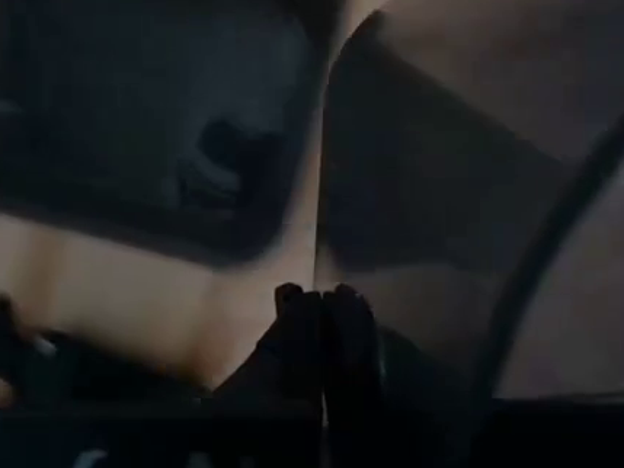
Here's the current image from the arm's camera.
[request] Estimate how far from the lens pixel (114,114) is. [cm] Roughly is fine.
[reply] 28cm
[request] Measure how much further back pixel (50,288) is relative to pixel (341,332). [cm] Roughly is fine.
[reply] 21cm
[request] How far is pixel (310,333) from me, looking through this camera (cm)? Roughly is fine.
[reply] 8cm
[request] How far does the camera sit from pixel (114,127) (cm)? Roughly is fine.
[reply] 29cm
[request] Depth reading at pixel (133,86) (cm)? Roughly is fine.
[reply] 28cm
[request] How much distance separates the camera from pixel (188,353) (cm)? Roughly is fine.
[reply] 32cm
